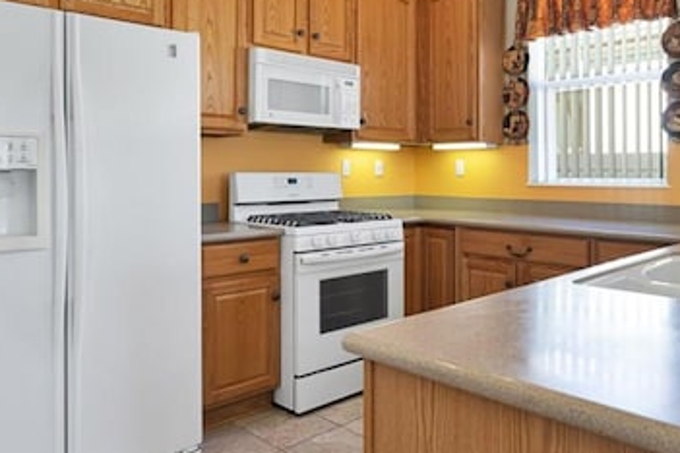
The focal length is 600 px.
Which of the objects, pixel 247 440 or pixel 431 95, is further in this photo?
pixel 431 95

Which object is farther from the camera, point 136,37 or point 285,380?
point 285,380

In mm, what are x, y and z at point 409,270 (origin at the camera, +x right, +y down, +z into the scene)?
(410, 240, 3511)

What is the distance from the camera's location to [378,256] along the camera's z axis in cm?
317

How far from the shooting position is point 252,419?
2894 mm

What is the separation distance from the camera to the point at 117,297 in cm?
221

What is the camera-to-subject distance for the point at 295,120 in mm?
3215

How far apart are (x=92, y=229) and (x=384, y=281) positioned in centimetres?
158

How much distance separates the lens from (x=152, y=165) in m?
2.26

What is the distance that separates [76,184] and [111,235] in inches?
8.3

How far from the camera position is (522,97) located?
3.58 metres

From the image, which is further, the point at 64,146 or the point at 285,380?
the point at 285,380

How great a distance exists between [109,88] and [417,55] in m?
2.25

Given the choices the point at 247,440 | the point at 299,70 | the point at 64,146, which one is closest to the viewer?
the point at 64,146

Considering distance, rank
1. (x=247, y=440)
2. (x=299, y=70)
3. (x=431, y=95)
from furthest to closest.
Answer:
(x=431, y=95)
(x=299, y=70)
(x=247, y=440)

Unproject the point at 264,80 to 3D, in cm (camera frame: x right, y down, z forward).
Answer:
(-38, -76, 307)

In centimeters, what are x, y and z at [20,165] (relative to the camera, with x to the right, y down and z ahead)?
(-101, -20, 197)

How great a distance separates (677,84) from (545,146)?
0.92 metres

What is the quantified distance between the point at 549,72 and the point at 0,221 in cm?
296

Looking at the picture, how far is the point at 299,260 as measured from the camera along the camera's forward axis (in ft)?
9.34

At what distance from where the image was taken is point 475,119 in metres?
3.58

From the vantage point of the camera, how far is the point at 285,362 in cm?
293

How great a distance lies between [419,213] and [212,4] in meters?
1.87
